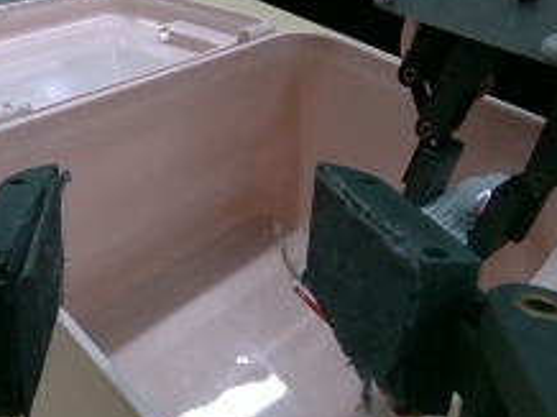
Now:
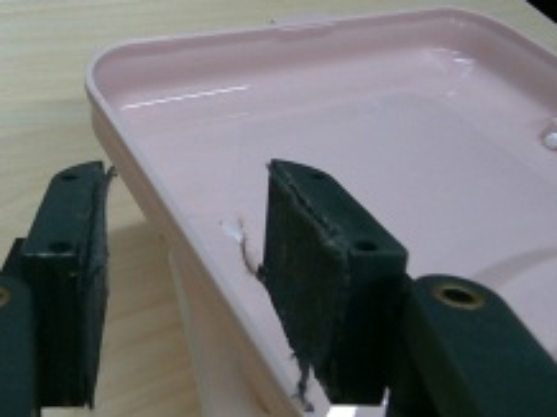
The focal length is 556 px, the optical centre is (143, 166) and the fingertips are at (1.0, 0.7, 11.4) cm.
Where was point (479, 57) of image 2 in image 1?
[126, 10]
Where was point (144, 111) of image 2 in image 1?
out of view
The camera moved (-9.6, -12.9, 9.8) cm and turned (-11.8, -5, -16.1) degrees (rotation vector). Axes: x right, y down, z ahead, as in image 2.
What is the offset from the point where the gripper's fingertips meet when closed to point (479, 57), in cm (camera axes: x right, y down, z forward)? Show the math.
In image 1: (126, 10)
Lens distortion: small
Without the rotation = (126, 10) rotated by (11.8, 5, 16.1) degrees = (240, -114)
Shift in x = 240 − 479 = -239 px
Pixels from centre = 240 − 143 = 97 px
Depth = (focal length × move right − pixels from centre × move ahead) / shift = (556 × (-9.6) − 97 × 9.8) / (-239) = (-5337.6 − 950.6) / (-239) = -6288.2 / (-239) = 26.3 cm
Right of the camera = (x − centre x) × depth / focal length = (479 − 143) × 26.3 / 556 = 15.9 cm
Down from the camera = (y − centre y) × depth / focal length = (57 − 166) × 26.3 / 556 = -5.2 cm
From the fingertips = (right, down, depth) − fingertips = (15.9, -5.2, 26.3) − (1.0, 0.7, 11.4) = (14.9, -5.9, 14.9) cm
Would closing now pinch that exact spot? no
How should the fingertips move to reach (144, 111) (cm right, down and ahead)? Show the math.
In image 1: out of view, so can't triangulate
Depth by eye ≈ 20.3 cm
Right of the camera = (x − centre x) × depth / focal length = (144 − 143) × 20.3 / 556 = 0.0 cm
Down from the camera = (y − centre y) × depth / focal length = (111 − 166) × 20.3 / 556 = -2.0 cm
From the fingertips = (right, down, depth) − fingertips = (0.0, -2.0, 20.3) − (1.0, 0.7, 11.4) = (-1.0, -2.7, 8.9) cm
Would closing now pinch that exact spot? no
